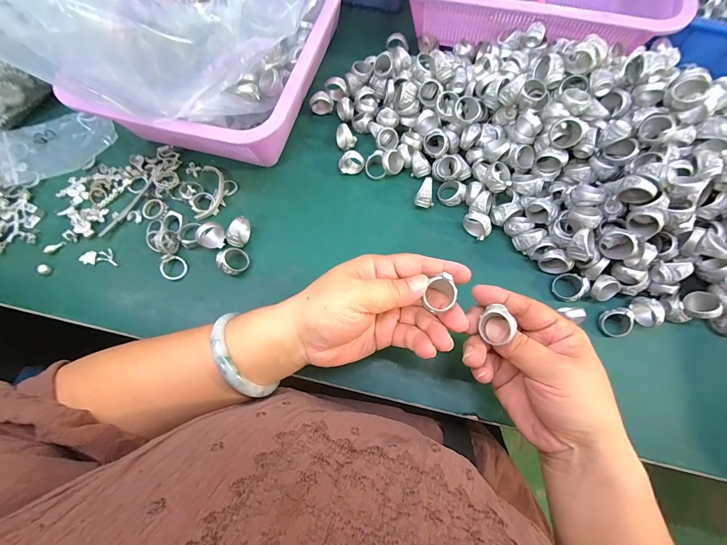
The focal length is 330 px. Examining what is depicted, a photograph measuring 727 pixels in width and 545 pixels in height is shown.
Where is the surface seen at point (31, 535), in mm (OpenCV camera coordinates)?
(-125, 99, 128)

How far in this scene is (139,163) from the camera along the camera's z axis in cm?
37.0

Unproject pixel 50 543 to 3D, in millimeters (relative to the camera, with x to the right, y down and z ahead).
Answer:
(-117, 101, 126)

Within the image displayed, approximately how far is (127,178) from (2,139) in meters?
0.149

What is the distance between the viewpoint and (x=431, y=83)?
35.3cm

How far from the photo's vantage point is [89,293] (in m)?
0.326

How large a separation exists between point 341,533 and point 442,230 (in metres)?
0.265

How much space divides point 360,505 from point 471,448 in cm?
18.0

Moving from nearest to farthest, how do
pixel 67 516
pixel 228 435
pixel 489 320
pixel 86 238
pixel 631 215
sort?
pixel 67 516 < pixel 228 435 < pixel 489 320 < pixel 631 215 < pixel 86 238

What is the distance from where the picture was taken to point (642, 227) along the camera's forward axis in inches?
10.89

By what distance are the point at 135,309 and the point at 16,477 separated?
0.166 meters

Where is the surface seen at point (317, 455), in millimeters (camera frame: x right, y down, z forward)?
(-24, 98, 177)

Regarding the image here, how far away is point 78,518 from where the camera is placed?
5.36 inches

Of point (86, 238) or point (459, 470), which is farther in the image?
point (86, 238)

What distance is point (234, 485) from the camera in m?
0.152

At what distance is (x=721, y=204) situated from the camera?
0.274 meters

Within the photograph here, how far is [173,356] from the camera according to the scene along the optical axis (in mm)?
234

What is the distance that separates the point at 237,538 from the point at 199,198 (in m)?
0.307

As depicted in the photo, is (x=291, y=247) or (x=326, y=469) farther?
(x=291, y=247)

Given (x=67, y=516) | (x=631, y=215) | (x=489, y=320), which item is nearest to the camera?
(x=67, y=516)

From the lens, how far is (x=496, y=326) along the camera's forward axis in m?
0.237

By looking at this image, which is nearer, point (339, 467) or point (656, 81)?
point (339, 467)

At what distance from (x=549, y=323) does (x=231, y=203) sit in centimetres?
31.6
